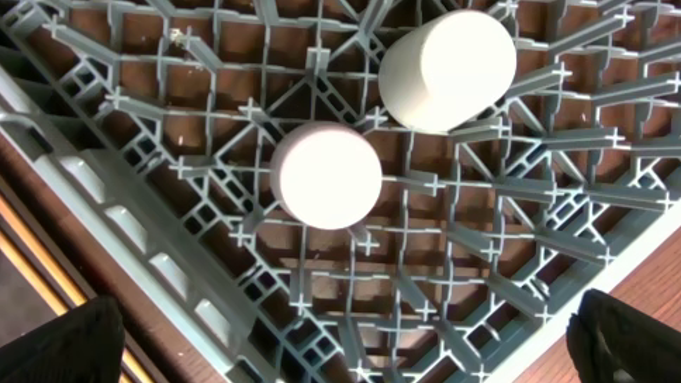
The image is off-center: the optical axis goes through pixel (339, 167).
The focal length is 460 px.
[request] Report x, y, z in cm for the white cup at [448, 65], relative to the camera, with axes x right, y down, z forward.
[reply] [6.1, -5.7, 25.8]
